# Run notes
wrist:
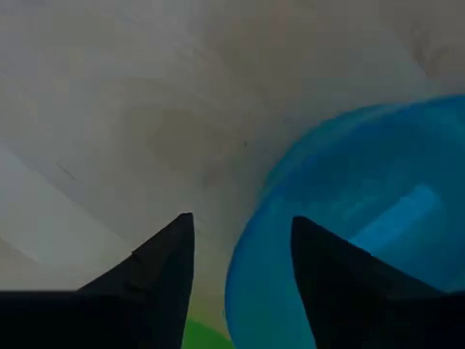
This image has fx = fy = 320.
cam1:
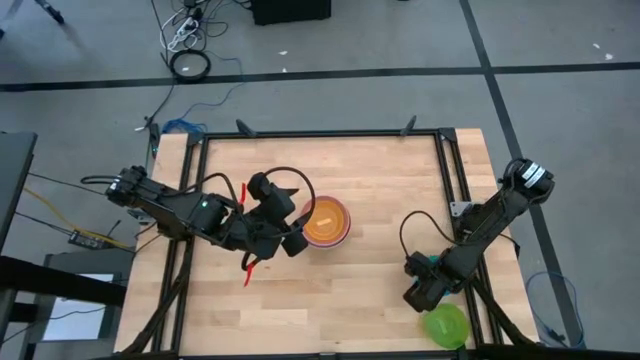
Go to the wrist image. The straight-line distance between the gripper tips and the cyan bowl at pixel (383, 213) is 6.2 centimetres.
